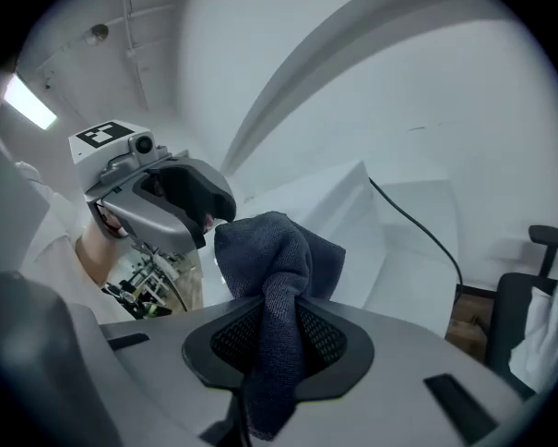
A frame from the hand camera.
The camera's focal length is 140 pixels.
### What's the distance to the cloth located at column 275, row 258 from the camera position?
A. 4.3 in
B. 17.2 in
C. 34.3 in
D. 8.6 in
A. 4.3 in

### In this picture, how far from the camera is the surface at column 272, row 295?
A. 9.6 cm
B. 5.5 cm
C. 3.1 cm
A. 9.6 cm

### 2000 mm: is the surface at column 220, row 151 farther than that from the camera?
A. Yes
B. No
B. No

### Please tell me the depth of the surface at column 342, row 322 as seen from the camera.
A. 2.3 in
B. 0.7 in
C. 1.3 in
A. 2.3 in

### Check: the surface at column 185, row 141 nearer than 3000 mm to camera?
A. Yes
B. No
A. Yes

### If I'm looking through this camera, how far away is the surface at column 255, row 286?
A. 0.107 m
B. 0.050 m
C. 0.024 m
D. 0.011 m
A. 0.107 m

